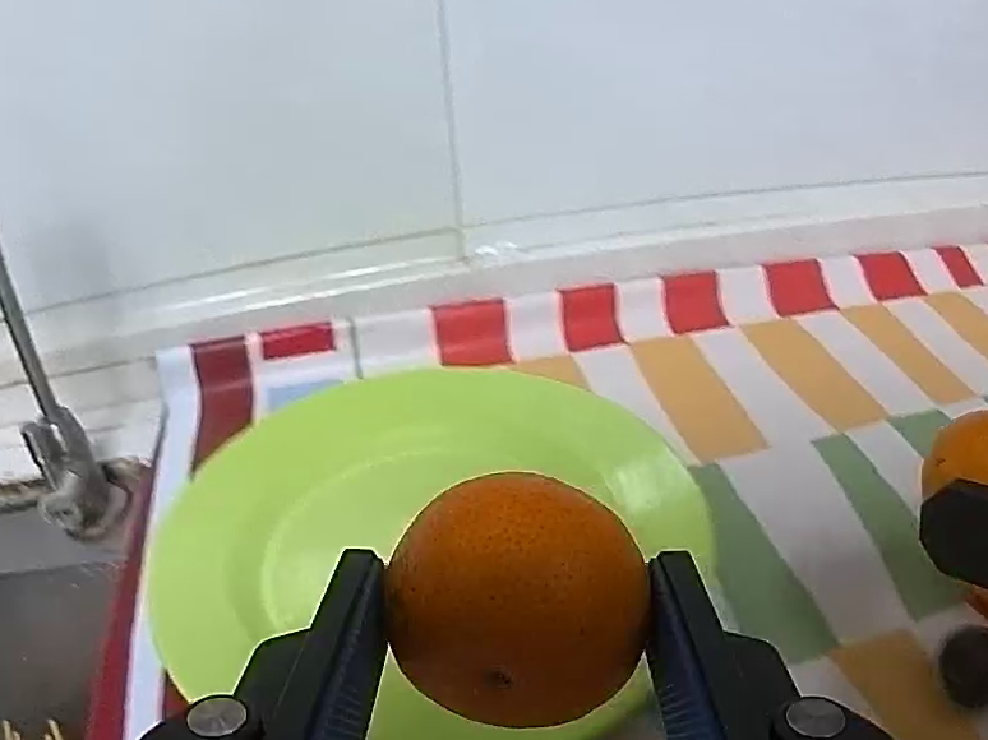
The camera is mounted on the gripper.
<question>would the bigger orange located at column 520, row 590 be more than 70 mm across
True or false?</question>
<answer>false</answer>
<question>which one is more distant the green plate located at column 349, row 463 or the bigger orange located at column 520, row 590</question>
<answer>Probably the green plate.</answer>
